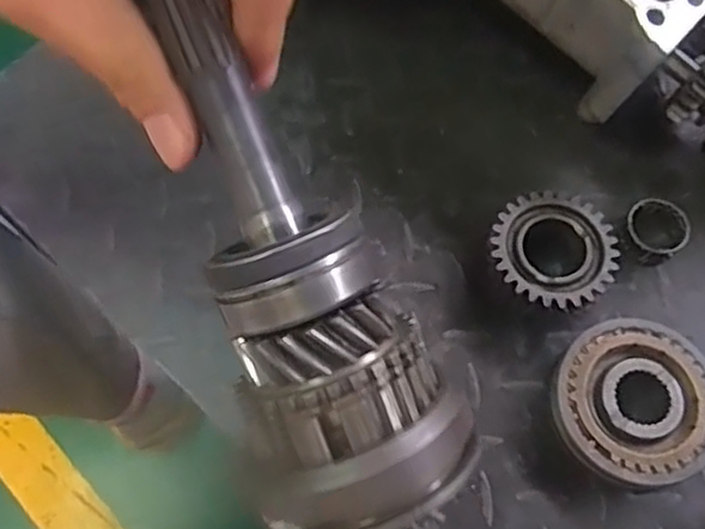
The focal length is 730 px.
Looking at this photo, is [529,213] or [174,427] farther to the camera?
[174,427]

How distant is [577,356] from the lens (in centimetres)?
36.0

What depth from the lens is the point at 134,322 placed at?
38.4 cm

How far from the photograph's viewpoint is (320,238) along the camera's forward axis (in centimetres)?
18.9

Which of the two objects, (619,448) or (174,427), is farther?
(174,427)

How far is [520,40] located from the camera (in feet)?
1.517

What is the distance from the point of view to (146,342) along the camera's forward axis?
38.1 centimetres

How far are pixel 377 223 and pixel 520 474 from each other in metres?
0.155

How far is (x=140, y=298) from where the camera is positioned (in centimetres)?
39.0

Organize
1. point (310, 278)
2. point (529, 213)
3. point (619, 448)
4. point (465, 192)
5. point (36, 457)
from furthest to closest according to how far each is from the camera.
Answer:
1. point (36, 457)
2. point (465, 192)
3. point (529, 213)
4. point (619, 448)
5. point (310, 278)

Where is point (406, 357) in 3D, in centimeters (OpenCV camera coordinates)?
(1.5, 2.5, 20.0)

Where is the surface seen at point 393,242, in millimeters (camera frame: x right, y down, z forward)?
(23, -12, 409)

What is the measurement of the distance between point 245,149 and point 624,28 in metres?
0.243

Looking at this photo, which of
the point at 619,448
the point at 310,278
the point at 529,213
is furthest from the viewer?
the point at 529,213

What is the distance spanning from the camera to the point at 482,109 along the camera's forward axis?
44.4 centimetres

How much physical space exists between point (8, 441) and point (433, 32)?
0.890 m

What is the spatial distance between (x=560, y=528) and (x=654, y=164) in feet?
0.705

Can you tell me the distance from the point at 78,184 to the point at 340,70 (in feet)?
0.559

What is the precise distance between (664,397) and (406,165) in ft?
0.613

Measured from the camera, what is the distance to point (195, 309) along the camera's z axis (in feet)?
1.281

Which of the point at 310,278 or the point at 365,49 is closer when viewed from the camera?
the point at 310,278

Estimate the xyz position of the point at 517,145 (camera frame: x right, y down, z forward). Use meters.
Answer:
(0.098, -0.071, 0.435)

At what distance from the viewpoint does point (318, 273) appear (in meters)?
0.188
